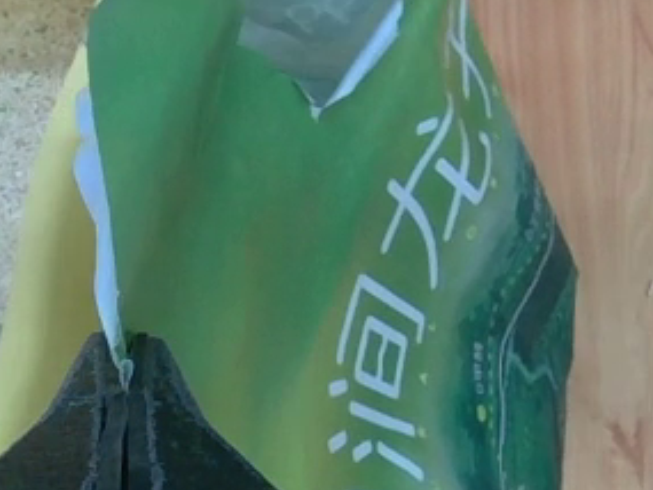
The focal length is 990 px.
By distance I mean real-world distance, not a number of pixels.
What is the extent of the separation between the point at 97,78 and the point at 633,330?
0.322 m

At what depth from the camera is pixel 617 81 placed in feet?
1.509

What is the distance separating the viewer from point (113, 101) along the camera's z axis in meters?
0.148

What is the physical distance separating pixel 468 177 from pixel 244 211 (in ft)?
0.289

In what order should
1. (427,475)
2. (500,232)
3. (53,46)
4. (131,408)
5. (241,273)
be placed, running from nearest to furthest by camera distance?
1. (131,408)
2. (241,273)
3. (427,475)
4. (500,232)
5. (53,46)

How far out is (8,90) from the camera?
0.513 metres

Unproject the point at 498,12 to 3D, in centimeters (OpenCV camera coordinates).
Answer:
(7.7, -10.8, 48.3)

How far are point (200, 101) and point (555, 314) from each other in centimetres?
19.6

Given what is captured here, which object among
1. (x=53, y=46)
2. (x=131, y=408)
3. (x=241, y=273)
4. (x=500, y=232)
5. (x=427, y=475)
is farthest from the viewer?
(x=53, y=46)

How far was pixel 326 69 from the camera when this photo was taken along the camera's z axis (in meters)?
0.218

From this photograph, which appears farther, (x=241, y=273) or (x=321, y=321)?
(x=321, y=321)

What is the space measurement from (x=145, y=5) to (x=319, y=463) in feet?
0.330

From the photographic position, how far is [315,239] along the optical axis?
0.209 meters

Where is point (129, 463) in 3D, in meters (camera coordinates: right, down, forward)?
(-0.019, 0.022, 0.096)

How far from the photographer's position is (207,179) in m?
0.173

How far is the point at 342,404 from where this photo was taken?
0.220m

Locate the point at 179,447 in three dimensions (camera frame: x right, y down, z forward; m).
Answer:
(-0.015, 0.021, 0.100)

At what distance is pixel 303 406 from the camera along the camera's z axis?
205 mm

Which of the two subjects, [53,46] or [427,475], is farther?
[53,46]

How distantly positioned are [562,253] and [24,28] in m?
0.332

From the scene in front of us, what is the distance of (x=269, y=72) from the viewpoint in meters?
0.195

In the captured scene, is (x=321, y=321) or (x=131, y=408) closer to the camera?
(x=131, y=408)

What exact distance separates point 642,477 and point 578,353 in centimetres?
5.2
